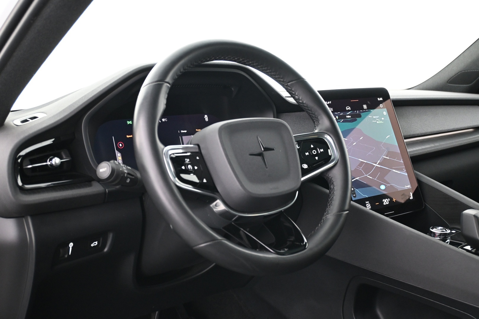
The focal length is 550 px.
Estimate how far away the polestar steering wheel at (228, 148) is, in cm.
81.4
